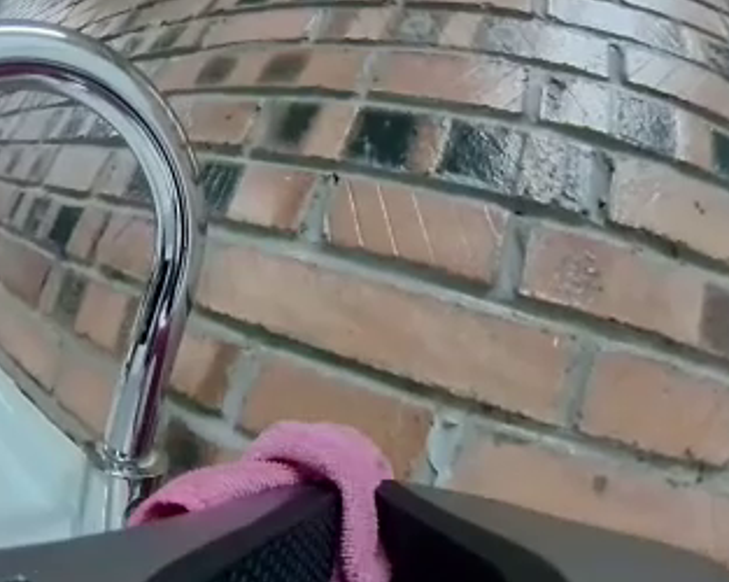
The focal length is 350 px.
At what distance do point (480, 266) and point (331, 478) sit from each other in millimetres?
145

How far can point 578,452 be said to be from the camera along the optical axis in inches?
6.30

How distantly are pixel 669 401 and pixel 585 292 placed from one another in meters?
0.08

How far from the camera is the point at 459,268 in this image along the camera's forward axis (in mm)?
199

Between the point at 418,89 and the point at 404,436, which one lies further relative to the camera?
the point at 418,89

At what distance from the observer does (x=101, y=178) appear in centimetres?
29.2

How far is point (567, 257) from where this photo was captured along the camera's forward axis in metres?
0.19

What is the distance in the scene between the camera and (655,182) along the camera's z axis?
0.609ft

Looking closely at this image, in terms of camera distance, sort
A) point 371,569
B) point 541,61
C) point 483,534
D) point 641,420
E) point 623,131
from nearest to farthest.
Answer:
point 483,534, point 371,569, point 641,420, point 623,131, point 541,61

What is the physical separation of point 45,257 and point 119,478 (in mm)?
295

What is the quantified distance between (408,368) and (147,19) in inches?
21.54

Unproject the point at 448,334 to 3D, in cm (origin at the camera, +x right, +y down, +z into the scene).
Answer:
(4.7, 2.4, 19.1)

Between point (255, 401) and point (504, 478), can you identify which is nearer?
point (504, 478)

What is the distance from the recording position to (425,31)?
252mm

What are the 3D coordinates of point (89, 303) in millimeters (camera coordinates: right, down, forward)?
(-234, 9, 255)

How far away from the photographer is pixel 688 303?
0.17 metres

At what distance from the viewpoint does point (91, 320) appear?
25.0 cm

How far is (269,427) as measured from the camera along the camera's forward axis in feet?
0.65

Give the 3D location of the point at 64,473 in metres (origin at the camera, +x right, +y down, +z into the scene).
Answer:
(-0.236, 0.140, 0.203)

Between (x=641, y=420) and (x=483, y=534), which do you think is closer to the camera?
(x=483, y=534)

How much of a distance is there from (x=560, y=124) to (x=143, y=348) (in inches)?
10.90

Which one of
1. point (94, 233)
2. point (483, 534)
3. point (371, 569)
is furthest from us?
point (94, 233)

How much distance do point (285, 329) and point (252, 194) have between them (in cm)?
10.4
